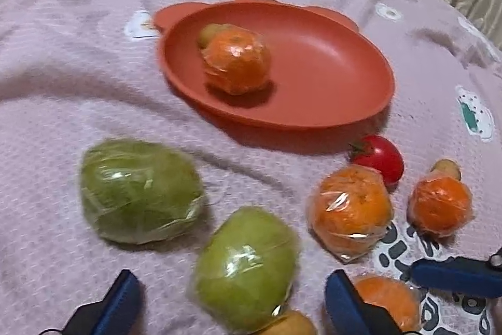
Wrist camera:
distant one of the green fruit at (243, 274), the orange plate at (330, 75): the orange plate
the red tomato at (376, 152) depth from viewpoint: 6 in
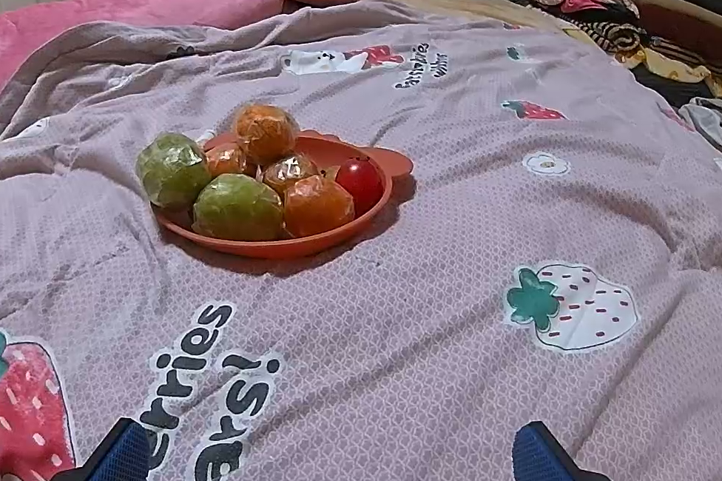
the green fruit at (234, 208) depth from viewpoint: 9 in
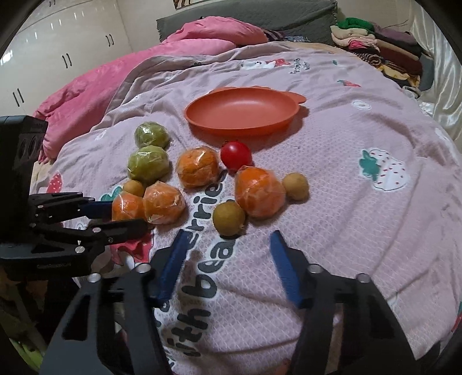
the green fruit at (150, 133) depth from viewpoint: 8 in
